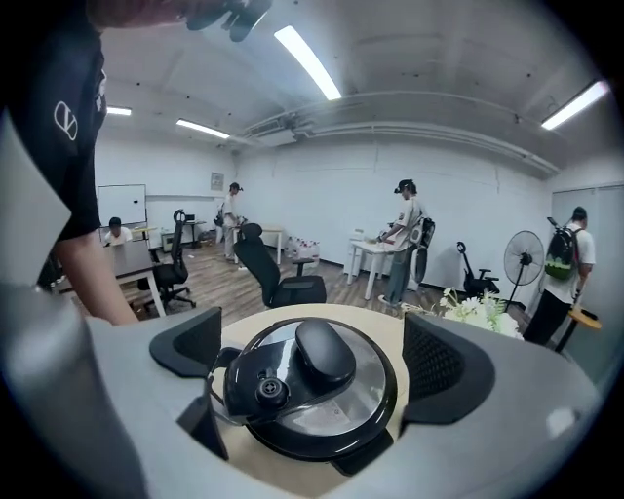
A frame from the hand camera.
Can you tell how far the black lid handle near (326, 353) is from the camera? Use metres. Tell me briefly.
I'd estimate 0.16 m.
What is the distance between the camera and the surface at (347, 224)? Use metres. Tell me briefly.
3.04 m.
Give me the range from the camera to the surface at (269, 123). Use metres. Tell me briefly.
Roughly 2.57 m.
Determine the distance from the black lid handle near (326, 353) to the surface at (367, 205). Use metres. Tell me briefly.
About 3.00 m apart.
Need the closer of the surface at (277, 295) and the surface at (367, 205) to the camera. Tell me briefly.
Should be the surface at (277, 295).
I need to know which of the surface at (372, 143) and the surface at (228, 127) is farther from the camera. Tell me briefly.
The surface at (228, 127).
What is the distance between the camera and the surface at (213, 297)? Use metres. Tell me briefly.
It's about 1.76 m away.
